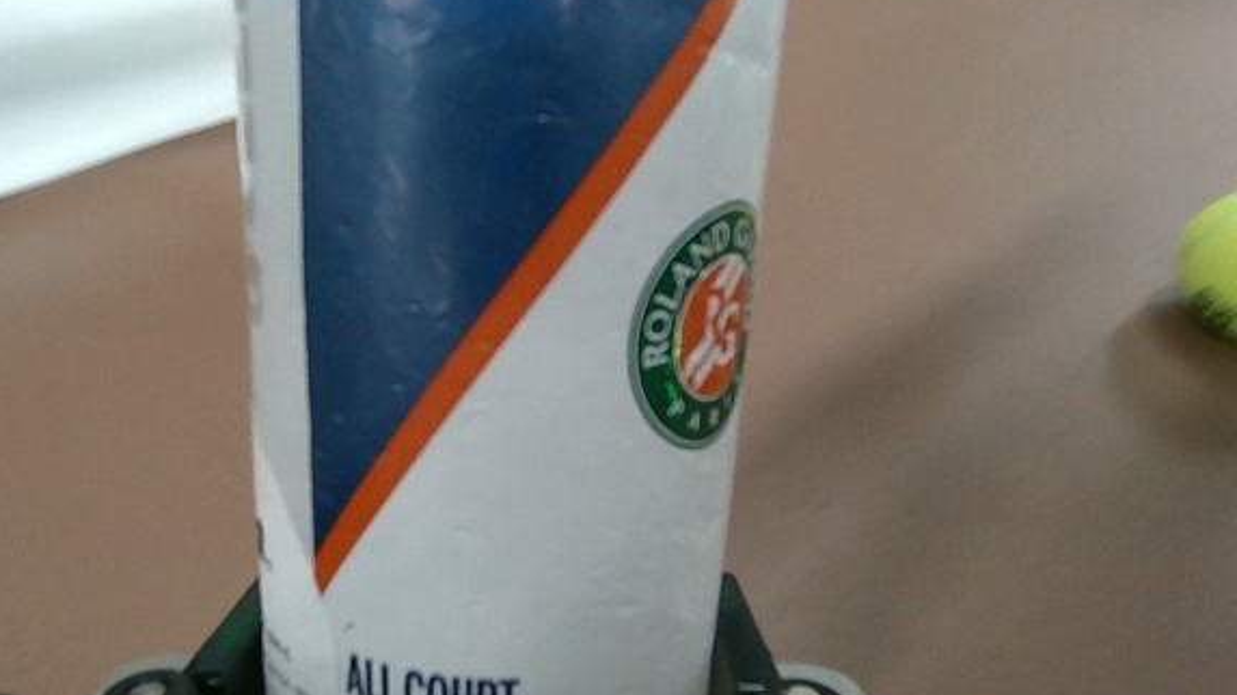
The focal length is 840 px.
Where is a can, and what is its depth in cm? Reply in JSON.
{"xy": [504, 337], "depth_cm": 9.9}
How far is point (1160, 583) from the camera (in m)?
0.27
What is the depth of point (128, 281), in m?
0.37
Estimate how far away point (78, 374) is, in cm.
32.5
